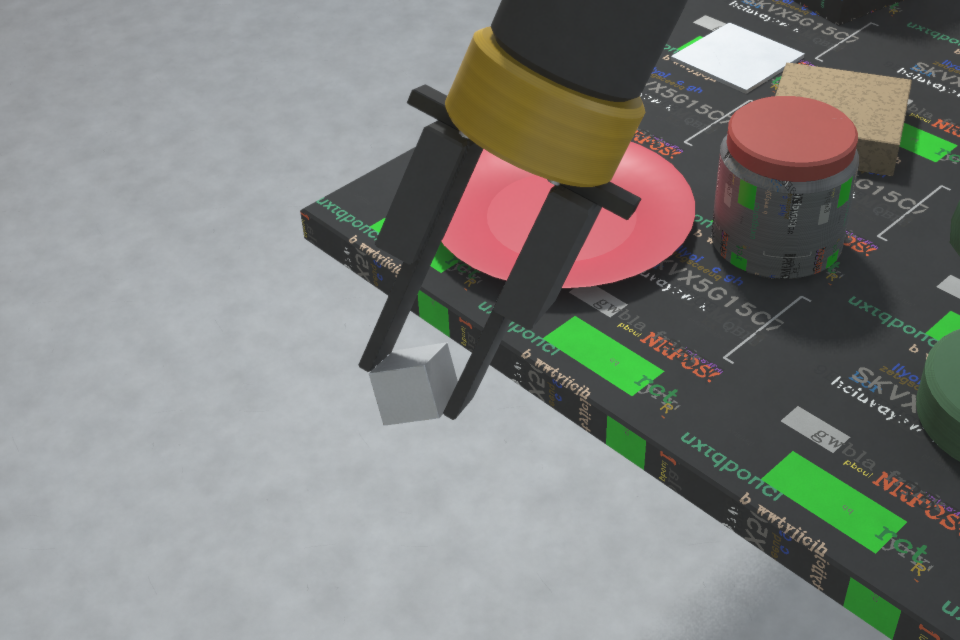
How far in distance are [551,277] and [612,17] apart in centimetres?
9.3

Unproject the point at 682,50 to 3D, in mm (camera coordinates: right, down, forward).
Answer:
(172, -229, 1091)

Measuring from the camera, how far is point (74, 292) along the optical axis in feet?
6.94

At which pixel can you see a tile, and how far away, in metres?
(737, 57), 1.080 metres

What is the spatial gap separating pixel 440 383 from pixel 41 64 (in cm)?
243.1

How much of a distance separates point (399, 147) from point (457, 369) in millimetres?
616

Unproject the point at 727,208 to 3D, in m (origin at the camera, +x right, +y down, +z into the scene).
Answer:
(0.164, -0.074, 0.852)

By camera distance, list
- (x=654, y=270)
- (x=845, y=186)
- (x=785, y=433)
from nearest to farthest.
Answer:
(x=785, y=433)
(x=845, y=186)
(x=654, y=270)

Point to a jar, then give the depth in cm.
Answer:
[785,187], 81.4 cm

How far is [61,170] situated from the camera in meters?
2.38

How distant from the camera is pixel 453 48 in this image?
8.769 feet

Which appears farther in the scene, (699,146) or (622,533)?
(622,533)

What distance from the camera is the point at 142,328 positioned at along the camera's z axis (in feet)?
6.70

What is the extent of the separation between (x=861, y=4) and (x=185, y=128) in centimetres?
162.9

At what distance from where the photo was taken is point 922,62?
1071mm

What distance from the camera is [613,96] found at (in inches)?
16.60

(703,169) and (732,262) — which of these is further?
(703,169)

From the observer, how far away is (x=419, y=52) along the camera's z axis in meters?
2.67

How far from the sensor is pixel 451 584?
164.7 cm
